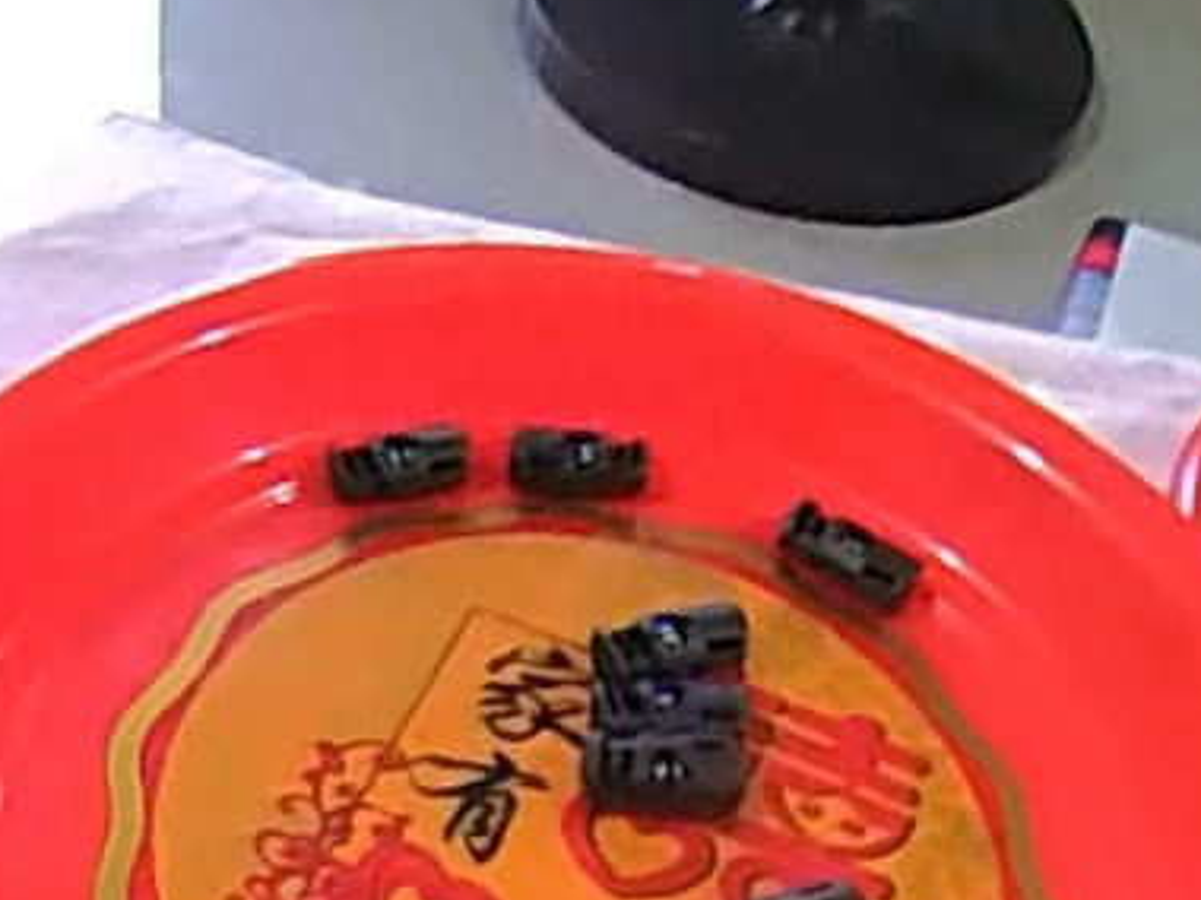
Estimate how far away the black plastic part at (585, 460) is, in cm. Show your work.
Edges: (506, 464), (649, 464)
True span ≈ 2.8 cm
Span in pixels = 649 - 506 = 143 px
Focal length ≈ 1960 px
Distance = focal length · true span / span in pixels = 1960 · 2.8 / 143 = 38.4 cm
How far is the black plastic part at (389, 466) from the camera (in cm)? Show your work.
Edges: (325, 475), (470, 457)
True span ≈ 2.8 cm
Span in pixels = √((470 - 325)² + (475 - 457)²) = 146 px
Distance = focal length · true span / span in pixels = 1960 · 2.8 / 146 = 37.6 cm
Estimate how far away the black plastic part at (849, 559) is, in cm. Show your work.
Edges: (780, 526), (914, 594)
True span ≈ 2.8 cm
Span in pixels = √((914 - 780)² + (594 - 526)²) = 150 px
Distance = focal length · true span / span in pixels = 1960 · 2.8 / 150 = 36.6 cm
